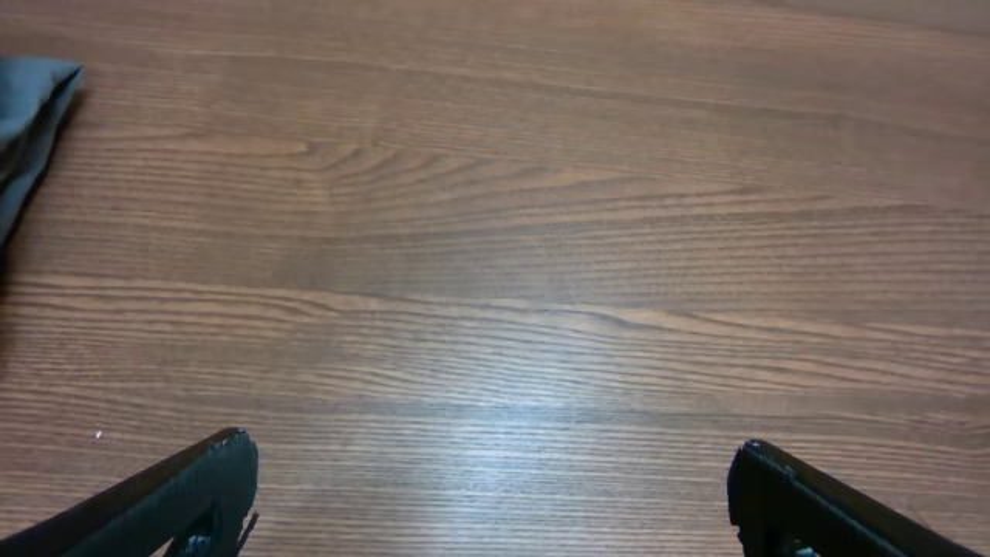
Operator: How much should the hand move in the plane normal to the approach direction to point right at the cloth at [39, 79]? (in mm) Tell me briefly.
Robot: Move 291 millimeters to the left and 47 millimeters up.
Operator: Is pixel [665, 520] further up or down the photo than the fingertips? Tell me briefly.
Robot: Pixel [665, 520] is further down in the photo.
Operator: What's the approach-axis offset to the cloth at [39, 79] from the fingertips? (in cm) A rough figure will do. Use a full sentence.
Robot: The approach depth from the fingertips to the cloth at [39, 79] is about 27 centimeters.
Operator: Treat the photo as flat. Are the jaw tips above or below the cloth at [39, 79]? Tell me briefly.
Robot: The jaw tips appear below the cloth at [39, 79] in the photo.
